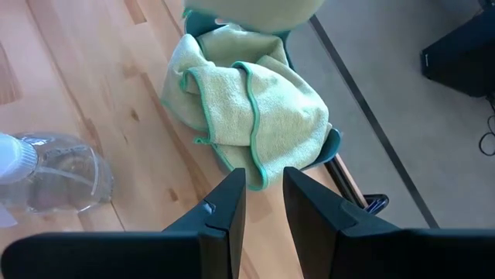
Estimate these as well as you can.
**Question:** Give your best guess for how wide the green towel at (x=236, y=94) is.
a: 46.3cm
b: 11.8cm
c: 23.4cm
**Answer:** c

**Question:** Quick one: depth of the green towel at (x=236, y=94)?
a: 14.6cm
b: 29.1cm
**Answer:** b

